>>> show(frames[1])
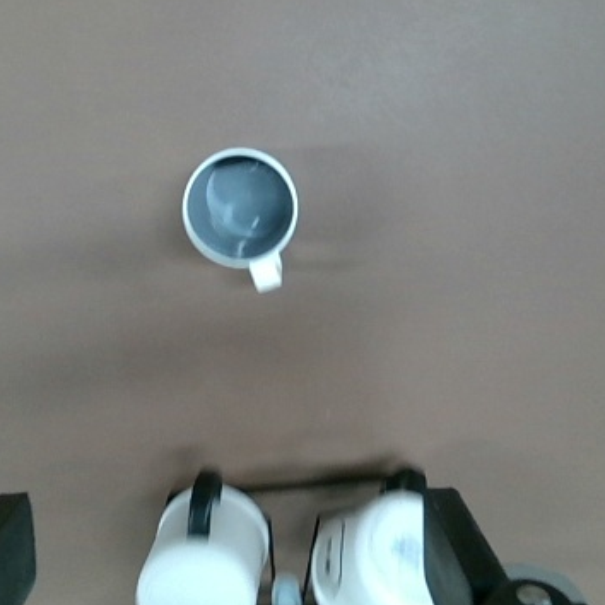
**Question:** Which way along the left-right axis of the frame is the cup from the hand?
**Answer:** Left

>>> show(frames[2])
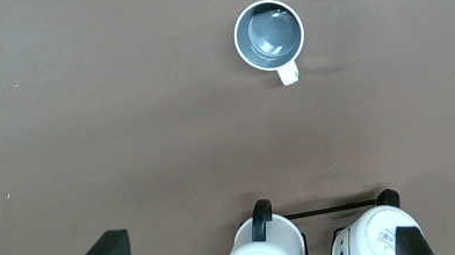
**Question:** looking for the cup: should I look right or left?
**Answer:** Right

